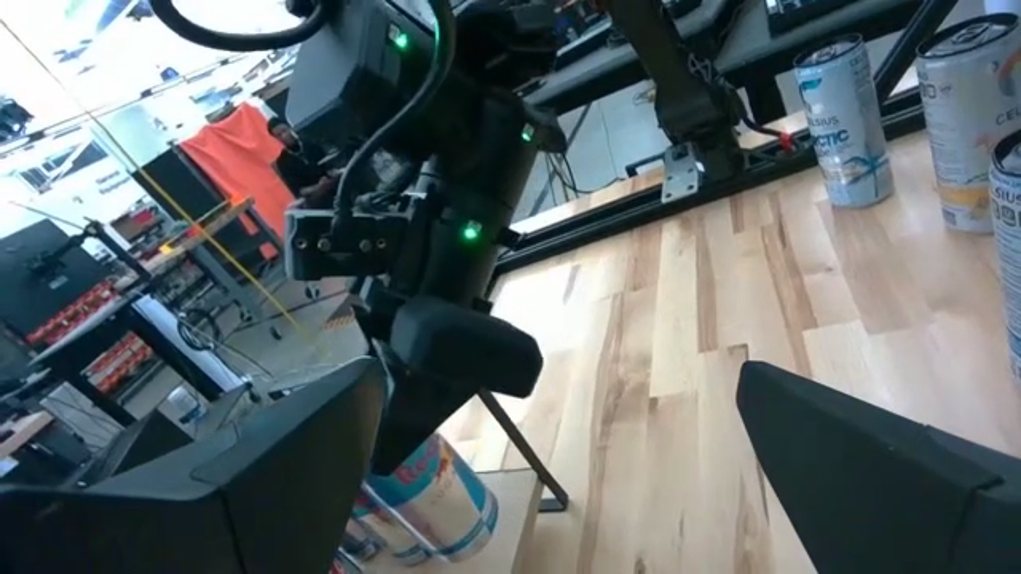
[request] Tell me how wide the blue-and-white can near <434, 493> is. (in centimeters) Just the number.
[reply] 4.8
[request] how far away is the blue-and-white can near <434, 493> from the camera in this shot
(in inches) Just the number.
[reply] 11.5
